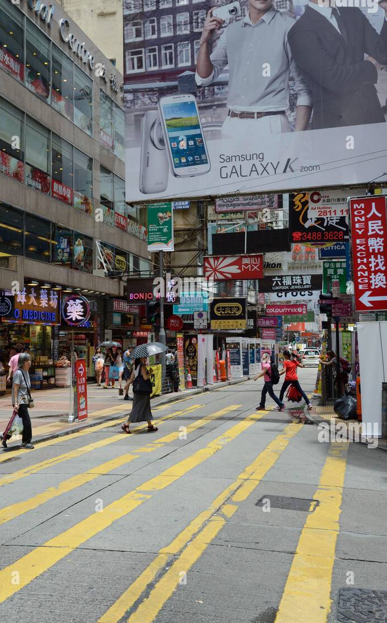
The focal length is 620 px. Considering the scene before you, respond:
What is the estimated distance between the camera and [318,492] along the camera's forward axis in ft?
27.6

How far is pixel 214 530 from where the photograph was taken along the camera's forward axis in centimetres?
641

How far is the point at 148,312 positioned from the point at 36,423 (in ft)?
33.2

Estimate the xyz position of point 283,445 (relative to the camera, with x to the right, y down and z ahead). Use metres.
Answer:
(1.77, 2.63, 12.24)

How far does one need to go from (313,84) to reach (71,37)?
19.5m

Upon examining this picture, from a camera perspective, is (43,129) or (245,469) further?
(43,129)

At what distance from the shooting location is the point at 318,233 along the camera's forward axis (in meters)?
17.7

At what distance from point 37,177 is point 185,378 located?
11098 millimetres

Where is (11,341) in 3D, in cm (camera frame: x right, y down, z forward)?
(-759, 124, 2580)

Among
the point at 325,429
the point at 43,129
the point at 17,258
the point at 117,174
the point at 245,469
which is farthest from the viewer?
the point at 117,174

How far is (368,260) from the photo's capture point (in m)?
14.1

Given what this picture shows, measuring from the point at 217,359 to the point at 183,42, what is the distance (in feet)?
67.2

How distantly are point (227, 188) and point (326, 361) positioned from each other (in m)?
7.88

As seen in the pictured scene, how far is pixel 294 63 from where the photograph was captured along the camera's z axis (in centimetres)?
1620

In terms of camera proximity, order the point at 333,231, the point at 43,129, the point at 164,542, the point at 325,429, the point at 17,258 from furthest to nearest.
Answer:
1. the point at 43,129
2. the point at 17,258
3. the point at 333,231
4. the point at 325,429
5. the point at 164,542

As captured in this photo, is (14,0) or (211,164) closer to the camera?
(211,164)

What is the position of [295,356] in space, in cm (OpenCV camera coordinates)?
(310, 136, 1892)

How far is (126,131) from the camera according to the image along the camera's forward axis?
58.6ft

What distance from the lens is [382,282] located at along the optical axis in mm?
13954

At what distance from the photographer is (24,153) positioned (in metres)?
26.6

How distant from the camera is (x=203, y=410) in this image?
753 inches

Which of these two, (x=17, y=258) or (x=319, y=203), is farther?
(x=17, y=258)

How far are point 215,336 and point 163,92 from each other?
127 ft
